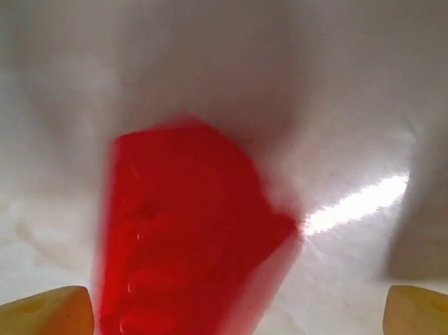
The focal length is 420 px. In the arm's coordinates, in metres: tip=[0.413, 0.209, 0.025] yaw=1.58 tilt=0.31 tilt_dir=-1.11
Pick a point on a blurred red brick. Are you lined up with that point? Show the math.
Blurred red brick: pixel (184, 261)
Where the gripper would land: (239, 306)
Error right in the picture ≈ -0.010 m
Error up in the picture ≈ 0.016 m
Picture right, in the arm's axes = (cos(yaw), sin(yaw)) = (cos(1.58), sin(1.58)) = (-0.009, 1.000)
Picture up, in the arm's axes = (-sin(yaw), cos(yaw)) = (-1.000, -0.009)
Move = error right · picture right + error up · picture up = -0.010 · (-0.009, 1.000) + 0.016 · (-1.000, -0.009) = (-0.016, -0.010) m
Goal = tip + move = (0.413, 0.209) + (-0.016, -0.010) = (0.397, 0.199) m
Distance to move = √((-0.016)² + (-0.010)²) = 0.019 m
Lined up (within 0.02 m)? 0.019 < 0.02, so yes
